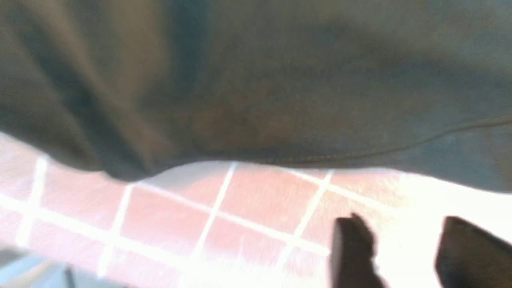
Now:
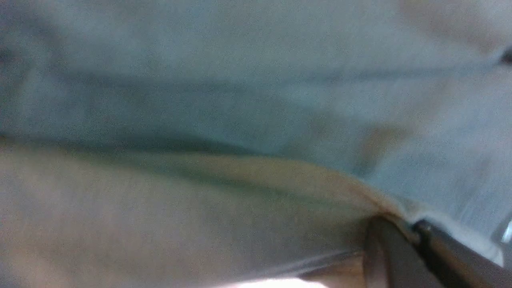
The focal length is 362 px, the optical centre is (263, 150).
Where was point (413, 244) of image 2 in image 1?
on the gripper
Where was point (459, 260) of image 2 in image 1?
on the gripper
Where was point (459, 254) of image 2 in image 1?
on the gripper
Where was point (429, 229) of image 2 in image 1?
on the gripper
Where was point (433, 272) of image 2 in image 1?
on the gripper
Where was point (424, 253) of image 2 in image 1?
on the gripper
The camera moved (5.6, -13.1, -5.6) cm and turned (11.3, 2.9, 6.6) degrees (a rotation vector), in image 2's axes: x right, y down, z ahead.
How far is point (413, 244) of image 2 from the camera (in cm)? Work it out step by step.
In image 1: it moves with the camera, so can't triangulate
Depth ~ 9.7 cm
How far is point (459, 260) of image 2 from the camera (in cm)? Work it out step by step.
In image 1: it moves with the camera, so can't triangulate
Depth ~ 8.7 cm
